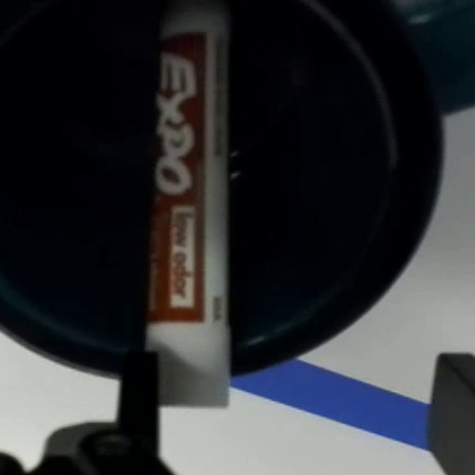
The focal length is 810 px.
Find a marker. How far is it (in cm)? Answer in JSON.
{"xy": [196, 175], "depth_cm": 17.7}
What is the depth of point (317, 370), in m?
0.305
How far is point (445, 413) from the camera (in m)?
0.160
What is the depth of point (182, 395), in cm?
16.9
